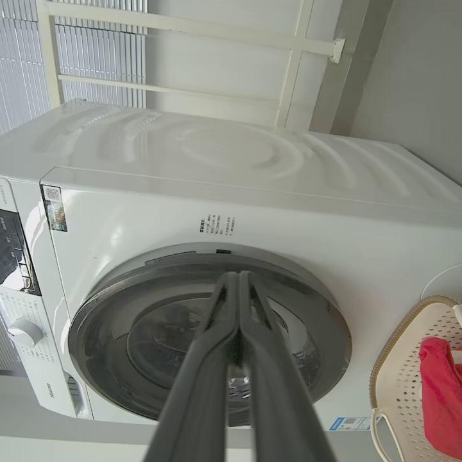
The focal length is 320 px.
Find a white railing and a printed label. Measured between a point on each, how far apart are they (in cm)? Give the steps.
White railing: at (296, 42), depth: about 103.2 cm
Printed label: at (53, 203), depth: about 41.2 cm
Offset across the image: about 74.7 cm
Depth offset = 103.2 - 41.2 = 62.0 cm
Distance = sqrt(offset across the image^2 + depth offset^2) = sqrt(74.7^2 + 62.0^2) = 97.1 cm
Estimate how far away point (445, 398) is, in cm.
42.2
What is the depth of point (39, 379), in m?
0.644
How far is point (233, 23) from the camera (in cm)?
109.1
